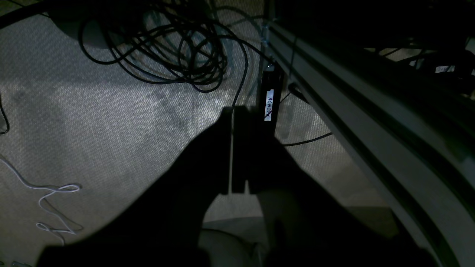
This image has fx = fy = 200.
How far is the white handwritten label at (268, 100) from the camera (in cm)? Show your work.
Physical span ≈ 9.8 cm
Endpoints: (267, 121), (270, 89)
Span in the image = √((270 − 267)² + (121 − 89)²) = 32 px
Depth = focal length × physical span ÷ span in the image = 200 × 9.8 ÷ 32 = 61.3 cm
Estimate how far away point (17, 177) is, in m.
0.77
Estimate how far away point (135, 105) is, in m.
0.62
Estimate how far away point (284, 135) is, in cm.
75.7
